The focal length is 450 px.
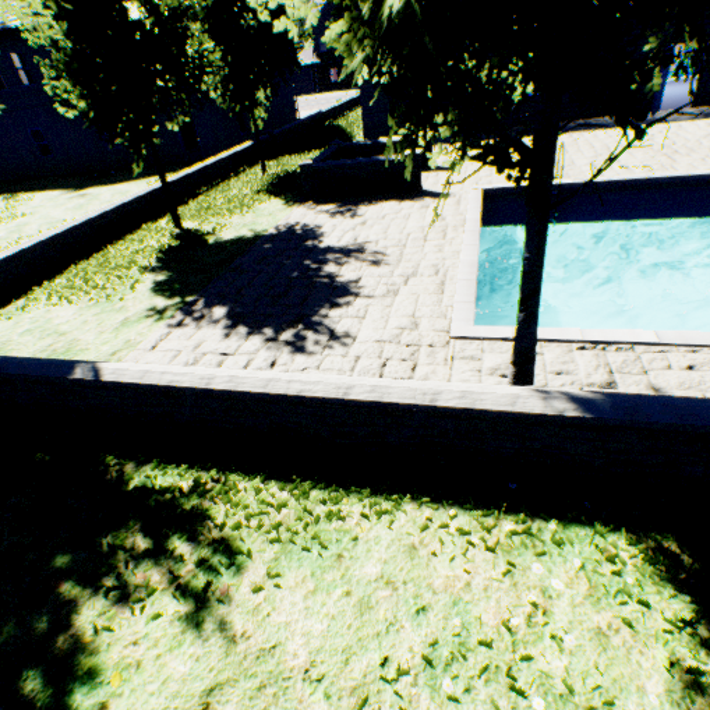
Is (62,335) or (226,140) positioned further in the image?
(226,140)

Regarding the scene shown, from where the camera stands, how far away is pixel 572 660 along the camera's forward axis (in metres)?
2.96

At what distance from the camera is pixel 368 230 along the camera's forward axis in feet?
35.4

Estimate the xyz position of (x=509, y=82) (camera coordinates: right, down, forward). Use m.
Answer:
(1.40, -2.48, 4.25)

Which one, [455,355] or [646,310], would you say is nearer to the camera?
[455,355]

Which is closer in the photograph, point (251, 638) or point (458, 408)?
point (251, 638)

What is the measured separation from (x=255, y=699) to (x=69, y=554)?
7.62 feet

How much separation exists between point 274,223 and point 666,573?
11.2 metres

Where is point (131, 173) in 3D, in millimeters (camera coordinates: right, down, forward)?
(-11783, -9534, 23161)

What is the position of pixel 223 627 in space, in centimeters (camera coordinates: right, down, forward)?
(-101, 209, 331)

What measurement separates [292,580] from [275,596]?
0.57 ft

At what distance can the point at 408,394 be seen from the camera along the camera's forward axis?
4.17 metres

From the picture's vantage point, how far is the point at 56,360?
5.37 m

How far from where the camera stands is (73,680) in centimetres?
307

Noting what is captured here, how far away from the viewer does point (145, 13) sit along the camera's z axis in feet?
36.9

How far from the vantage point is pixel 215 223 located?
12.9 m

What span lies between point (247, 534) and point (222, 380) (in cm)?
160

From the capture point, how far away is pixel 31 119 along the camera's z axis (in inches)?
988

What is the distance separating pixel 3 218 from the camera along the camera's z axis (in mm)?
17364

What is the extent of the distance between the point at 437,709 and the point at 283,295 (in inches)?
263

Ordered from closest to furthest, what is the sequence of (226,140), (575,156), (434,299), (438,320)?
(438,320) → (434,299) → (575,156) → (226,140)

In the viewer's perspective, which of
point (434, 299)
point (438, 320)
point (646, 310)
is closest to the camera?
point (438, 320)

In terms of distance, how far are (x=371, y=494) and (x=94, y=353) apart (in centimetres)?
554
